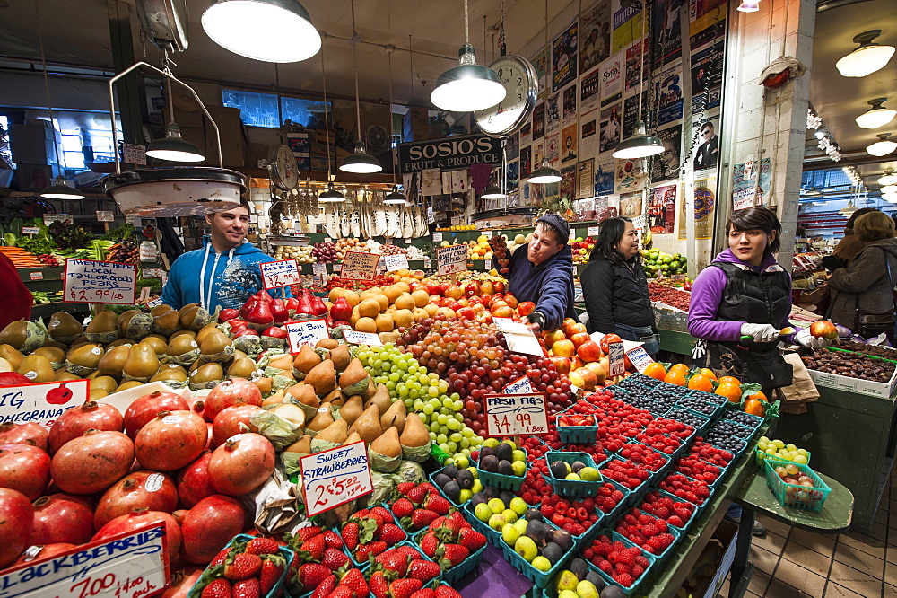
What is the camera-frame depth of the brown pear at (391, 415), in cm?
146.9
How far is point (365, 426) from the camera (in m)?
1.399
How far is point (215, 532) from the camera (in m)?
0.946
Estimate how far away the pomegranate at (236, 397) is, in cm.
128.2
